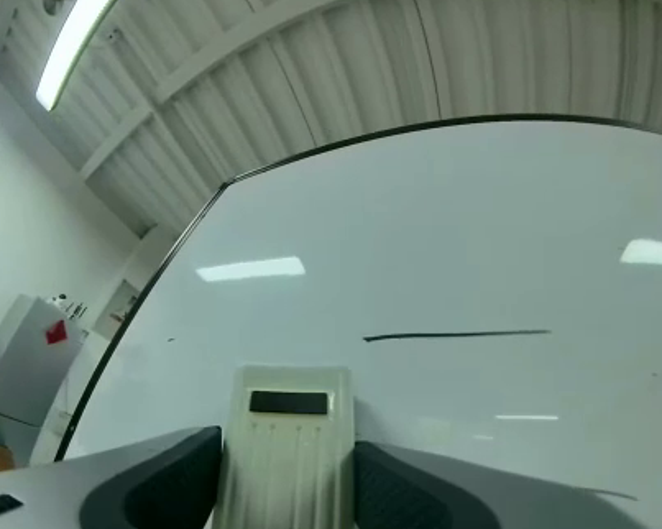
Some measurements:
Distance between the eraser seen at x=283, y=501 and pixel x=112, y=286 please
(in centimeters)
259.9cm
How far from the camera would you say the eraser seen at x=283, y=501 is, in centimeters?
6.2cm
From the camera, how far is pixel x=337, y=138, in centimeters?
146.4cm
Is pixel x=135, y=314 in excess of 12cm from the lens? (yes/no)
yes
